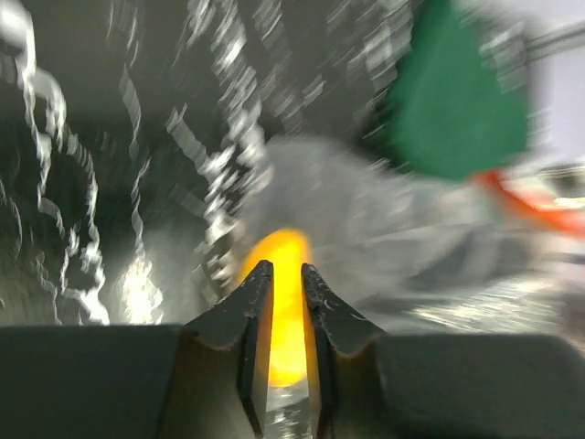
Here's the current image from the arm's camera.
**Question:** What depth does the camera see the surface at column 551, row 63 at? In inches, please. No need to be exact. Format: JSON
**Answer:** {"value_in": 24}

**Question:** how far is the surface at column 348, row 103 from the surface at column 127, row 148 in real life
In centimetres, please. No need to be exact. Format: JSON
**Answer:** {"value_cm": 21}

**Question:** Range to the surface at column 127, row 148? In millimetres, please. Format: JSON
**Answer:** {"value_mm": 232}

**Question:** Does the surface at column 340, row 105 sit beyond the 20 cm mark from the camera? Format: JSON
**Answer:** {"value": true}

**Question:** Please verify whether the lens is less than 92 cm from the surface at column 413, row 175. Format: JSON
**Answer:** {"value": true}

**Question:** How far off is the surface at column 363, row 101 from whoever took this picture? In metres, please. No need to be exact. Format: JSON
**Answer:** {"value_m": 0.35}

